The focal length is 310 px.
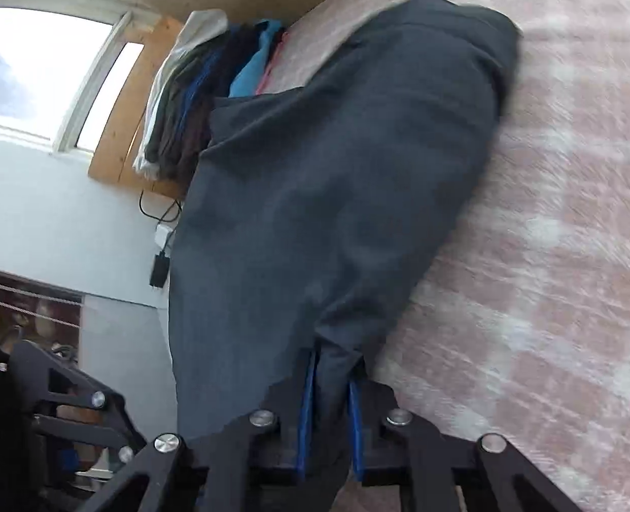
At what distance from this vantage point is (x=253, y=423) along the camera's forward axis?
70mm

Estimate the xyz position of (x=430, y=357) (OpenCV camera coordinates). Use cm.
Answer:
(4.2, 3.7, 10.4)

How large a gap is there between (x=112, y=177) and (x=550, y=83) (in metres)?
0.735

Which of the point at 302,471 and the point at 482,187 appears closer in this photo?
the point at 302,471

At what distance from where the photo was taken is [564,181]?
7.6 cm

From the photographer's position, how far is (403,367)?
11.2 centimetres

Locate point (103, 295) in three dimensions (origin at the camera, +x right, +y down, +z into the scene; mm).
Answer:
(-521, 87, 633)

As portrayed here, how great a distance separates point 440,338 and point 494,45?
5.20 inches

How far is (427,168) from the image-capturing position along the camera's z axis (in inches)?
4.24

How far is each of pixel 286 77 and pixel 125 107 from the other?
1.525 ft

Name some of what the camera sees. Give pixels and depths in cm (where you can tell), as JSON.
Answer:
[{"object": "dark grey garment", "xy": [344, 181]}, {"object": "wooden headboard", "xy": [136, 105], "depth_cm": 56.0}]

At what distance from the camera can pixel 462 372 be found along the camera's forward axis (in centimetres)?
9.2

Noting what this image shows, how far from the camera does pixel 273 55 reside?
1.383 ft

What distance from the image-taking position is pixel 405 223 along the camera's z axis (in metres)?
0.109

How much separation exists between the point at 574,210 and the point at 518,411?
66 millimetres

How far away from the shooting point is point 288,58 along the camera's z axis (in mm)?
360

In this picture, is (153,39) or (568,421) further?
(153,39)

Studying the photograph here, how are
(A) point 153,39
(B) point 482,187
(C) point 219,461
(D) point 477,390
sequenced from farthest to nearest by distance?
(A) point 153,39 > (B) point 482,187 > (D) point 477,390 > (C) point 219,461
